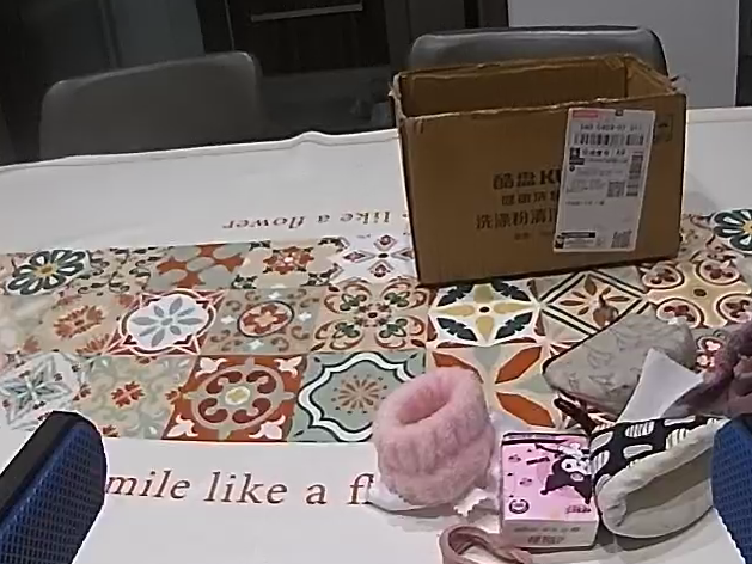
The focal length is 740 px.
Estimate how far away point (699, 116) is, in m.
0.920
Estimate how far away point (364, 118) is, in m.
3.108
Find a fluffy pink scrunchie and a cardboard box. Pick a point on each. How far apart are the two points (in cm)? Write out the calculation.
Fluffy pink scrunchie: at (432, 429), depth ≈ 38.5 cm
Cardboard box: at (532, 165), depth ≈ 57.0 cm
Offset across the image ≈ 17.5 cm
Depth offset = 57.0 - 38.5 = 18.5 cm
Distance = √(offset across the image² + depth offset²) = √(17.5² + 18.5²) = 25.5 cm
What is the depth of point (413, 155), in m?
0.563
